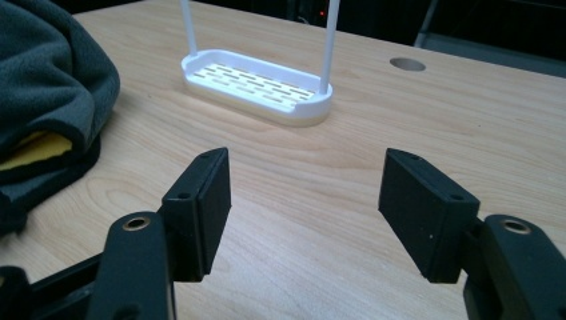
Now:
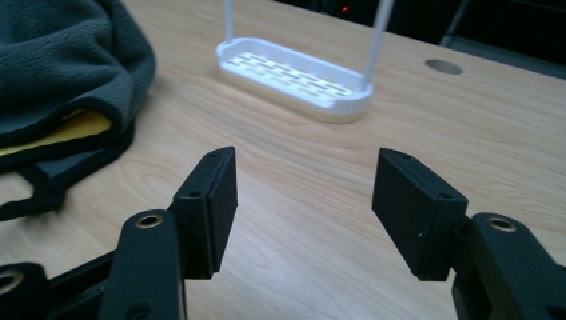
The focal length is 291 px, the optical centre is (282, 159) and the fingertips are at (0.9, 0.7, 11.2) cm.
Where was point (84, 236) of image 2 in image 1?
[46, 256]
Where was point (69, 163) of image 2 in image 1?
[30, 185]
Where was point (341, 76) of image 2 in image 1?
[304, 81]
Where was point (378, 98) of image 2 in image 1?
[342, 99]
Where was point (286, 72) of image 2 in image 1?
[251, 81]
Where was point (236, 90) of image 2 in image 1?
[203, 101]
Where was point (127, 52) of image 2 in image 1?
[88, 72]
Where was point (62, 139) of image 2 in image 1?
[23, 162]
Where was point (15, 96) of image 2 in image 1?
out of view
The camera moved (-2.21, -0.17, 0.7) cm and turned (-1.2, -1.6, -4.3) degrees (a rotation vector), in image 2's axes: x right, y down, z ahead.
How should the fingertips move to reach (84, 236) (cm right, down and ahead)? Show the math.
Same point in image 1: (46, 256)
Lens distortion: small
With the camera's turn undone = (46, 256) rotated by (1.2, 1.6, 4.3) degrees = (54, 230)
Shift in x = 54 - 84 = -30 px
Pixels from centre = 54 - 282 = -228 px
Depth = (focal length * move right - pixels from centre * move ahead) / shift = (291 * (-2.21) - (-228) * 0.7) / (-30) = (-643.11 - (-159.6)) / (-30) = -483.51 / (-30) = 16.1 cm
Right of the camera ~ -11.1 cm
Down from the camera ~ 4.3 cm
Offset = (right, down, depth) - fingertips = (-11.1, 4.3, 16.1) - (0.9, 0.7, 11.2) = (-12.0, 3.6, 4.9) cm
Would the fingertips close on that exact spot? no
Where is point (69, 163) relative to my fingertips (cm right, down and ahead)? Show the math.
Same point in image 1: (30, 185)
Lens distortion: small
With the camera's turn undone = (30, 185) rotated by (1.2, 1.6, 4.3) degrees = (43, 160)
Shift in x = 43 - 69 = -26 px
Pixels from centre = 43 - 282 = -239 px
Depth = (focal length * move right - pixels from centre * move ahead) / shift = (291 * (-2.21) - (-239) * 0.7) / (-26) = (-643.11 - (-167.3)) / (-26) = -475.81 / (-26) = 18.3 cm
Right of the camera ~ -13.6 cm
Down from the camera ~ 0.2 cm
Offset = (right, down, depth) - fingertips = (-13.6, 0.2, 18.3) - (0.9, 0.7, 11.2) = (-14.5, -0.5, 7.1) cm
Would the fingertips close on that exact spot? no
